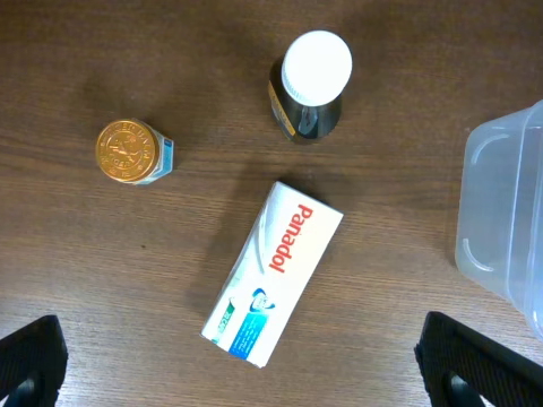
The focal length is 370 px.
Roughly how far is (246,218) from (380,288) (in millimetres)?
114

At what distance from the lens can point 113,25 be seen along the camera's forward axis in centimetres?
26.8

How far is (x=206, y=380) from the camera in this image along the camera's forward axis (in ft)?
0.931

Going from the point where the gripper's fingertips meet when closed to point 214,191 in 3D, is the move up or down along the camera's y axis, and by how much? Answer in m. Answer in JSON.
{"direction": "up", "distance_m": 0.043}

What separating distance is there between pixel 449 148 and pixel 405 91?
2.08 inches

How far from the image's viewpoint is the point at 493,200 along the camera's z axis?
259 millimetres

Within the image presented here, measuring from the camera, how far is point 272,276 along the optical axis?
0.814 feet

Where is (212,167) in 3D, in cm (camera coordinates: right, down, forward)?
(-4.5, -2.7, 27.5)

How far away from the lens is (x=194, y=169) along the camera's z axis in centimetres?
27.5

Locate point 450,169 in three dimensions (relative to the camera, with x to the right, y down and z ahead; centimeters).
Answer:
(13.0, -2.5, 27.7)

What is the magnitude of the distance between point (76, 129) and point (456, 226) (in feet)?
0.969

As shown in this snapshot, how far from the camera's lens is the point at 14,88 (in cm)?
27.0

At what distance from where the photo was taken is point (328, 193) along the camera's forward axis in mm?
277

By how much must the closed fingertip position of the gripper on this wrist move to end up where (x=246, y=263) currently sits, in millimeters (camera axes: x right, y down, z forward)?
(-10, 7, 156)

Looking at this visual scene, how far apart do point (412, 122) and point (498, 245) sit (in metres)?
0.101

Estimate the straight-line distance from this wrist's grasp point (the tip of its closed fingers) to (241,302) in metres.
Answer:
0.159

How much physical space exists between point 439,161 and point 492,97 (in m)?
0.058

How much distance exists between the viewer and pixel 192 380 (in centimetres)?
28.4

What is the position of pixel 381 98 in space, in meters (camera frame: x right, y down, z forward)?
(0.080, -0.076, 0.274)

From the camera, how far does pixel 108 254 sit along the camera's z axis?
27.7 cm

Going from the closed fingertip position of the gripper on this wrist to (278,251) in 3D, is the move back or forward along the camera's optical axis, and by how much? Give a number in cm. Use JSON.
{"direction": "forward", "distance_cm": 15.3}

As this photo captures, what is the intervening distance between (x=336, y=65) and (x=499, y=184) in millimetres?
152
